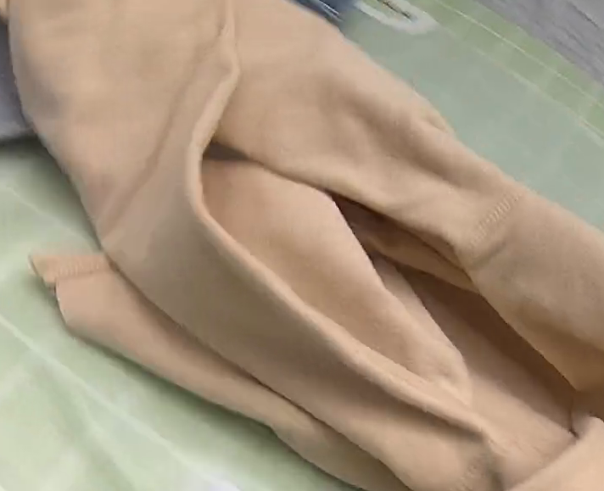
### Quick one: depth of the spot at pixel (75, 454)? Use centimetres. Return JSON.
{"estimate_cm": 18.6}

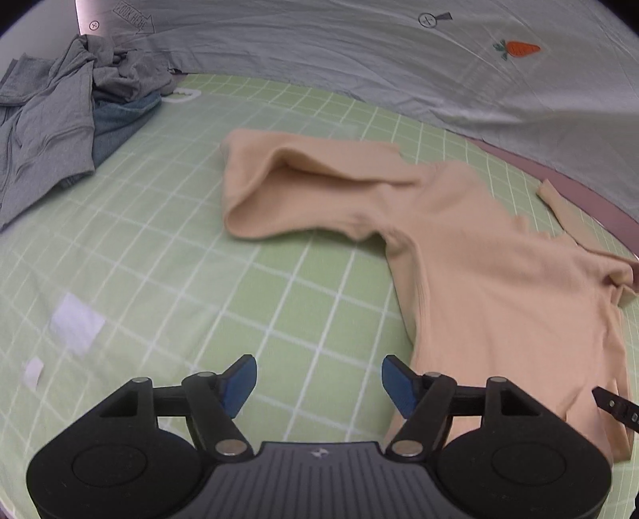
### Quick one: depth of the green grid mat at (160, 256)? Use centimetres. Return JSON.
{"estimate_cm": 22.7}

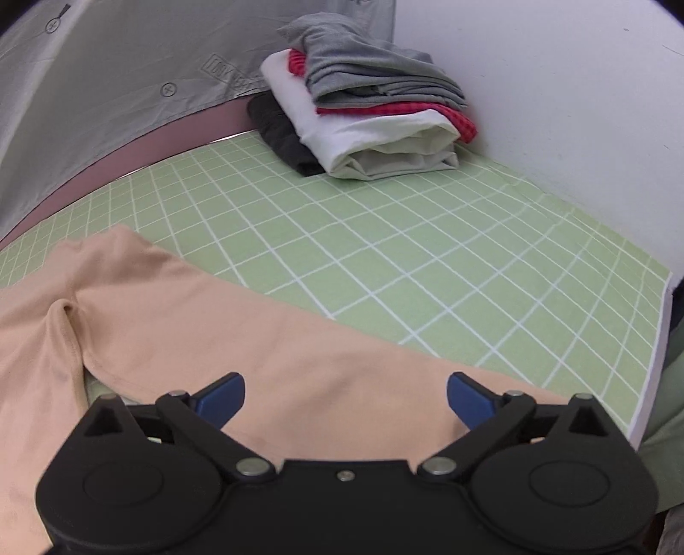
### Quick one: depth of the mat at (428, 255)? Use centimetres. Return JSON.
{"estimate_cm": 27.6}

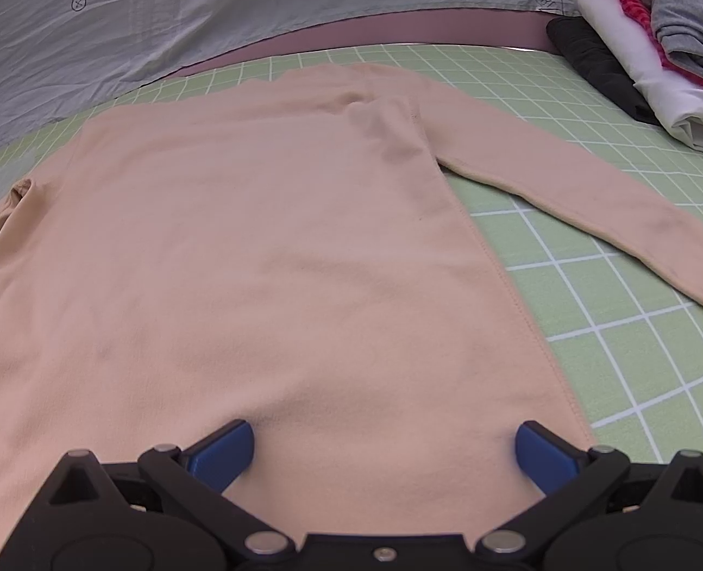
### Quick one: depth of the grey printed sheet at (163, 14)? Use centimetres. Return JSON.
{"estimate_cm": 41.9}

